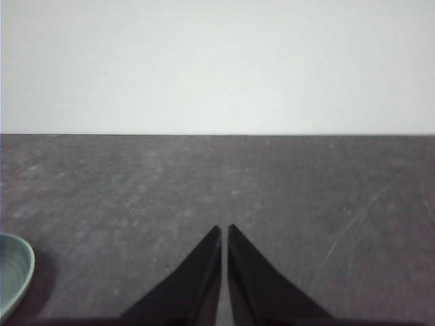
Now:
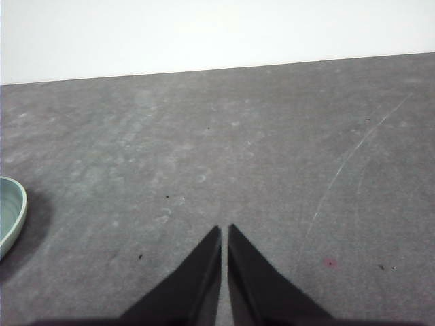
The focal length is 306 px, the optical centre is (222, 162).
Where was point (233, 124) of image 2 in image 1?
[233, 193]
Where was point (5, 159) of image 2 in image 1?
[13, 214]
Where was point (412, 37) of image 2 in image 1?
[400, 120]
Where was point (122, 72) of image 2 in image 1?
[132, 131]
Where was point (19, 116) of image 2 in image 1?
[30, 168]
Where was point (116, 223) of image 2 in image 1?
[117, 291]
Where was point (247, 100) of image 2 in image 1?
[247, 169]
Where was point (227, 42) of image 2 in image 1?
[231, 112]
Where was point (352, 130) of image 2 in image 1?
[344, 208]
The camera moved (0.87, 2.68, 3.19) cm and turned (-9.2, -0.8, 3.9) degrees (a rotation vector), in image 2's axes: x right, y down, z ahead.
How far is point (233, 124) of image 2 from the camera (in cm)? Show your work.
Match in image 1: (233, 193)
Lens distortion: small
Corrected for the turn = (233, 193) rotated by (9.2, 0.8, -3.9) degrees = (238, 143)
Shift in y = 143 − 124 = 19 px
Pixels from centre = 143 − 162 = -19 px
Depth = (focal length × move down − pixels from centre × move ahead) ÷ shift = (306 × 2.68 − (-19) × 3.19) ÷ 19 = (820.08 − (-60.61)) ÷ 19 = 880.69 ÷ 19 = 46.4 cm
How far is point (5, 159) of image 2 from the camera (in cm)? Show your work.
Match in image 1: (13, 214)
Lens distortion: small
Corrected for the turn = (13, 214) rotated by (9.2, 0.8, -3.9) degrees = (25, 178)
Shift in x = 25 − 5 = 20 px
Pixels from centre = 25 − 222 = -197 px
Depth = (focal length × move right − pixels from centre × move ahead) ÷ shift = (306 × 0.87 − (-197) × 3.19) ÷ 20 = (266.22 − (-628.43)) ÷ 20 = 894.65 ÷ 20 = 44.7 cm
